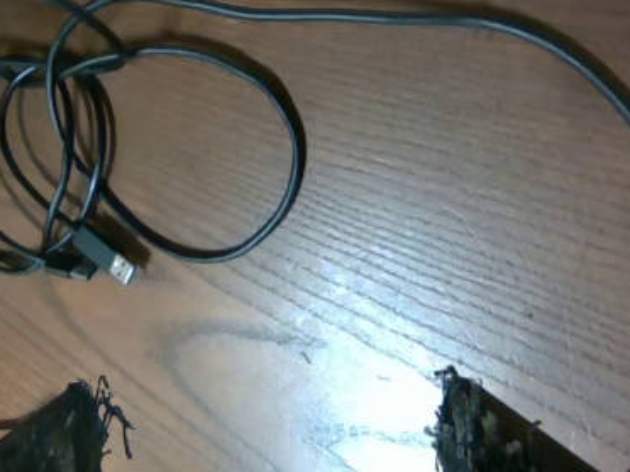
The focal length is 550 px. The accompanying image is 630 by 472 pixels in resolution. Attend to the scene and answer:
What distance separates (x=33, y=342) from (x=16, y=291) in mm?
34

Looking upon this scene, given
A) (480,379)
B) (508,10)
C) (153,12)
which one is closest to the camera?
(508,10)

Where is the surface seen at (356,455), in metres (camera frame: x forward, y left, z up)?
(0.252, -0.018, -0.099)

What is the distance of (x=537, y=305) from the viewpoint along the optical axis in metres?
0.207

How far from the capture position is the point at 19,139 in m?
0.302

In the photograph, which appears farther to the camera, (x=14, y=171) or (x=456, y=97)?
(x=14, y=171)

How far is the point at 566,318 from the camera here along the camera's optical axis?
0.204 meters

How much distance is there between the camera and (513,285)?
209 millimetres

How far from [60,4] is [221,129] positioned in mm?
106

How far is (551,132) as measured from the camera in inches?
7.62

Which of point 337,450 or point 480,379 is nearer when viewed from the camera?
point 480,379

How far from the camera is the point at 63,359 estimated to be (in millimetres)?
325

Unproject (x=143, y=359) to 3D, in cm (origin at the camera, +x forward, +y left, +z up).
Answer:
(29.6, 9.5, -6.8)

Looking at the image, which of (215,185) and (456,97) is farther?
(215,185)

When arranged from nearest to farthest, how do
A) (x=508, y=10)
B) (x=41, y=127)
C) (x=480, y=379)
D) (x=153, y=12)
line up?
(x=508, y=10) < (x=480, y=379) < (x=153, y=12) < (x=41, y=127)

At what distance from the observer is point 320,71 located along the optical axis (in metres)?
0.221

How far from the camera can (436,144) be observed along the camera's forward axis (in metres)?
0.209

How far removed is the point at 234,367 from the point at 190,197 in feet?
0.286

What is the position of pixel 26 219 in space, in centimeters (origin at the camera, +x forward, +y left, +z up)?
(31.3, 17.3, 1.0)

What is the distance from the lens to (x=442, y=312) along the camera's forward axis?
0.222 metres

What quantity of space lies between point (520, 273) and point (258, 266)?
11.0cm

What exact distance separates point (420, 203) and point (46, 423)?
0.549 ft

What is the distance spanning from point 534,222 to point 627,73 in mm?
54
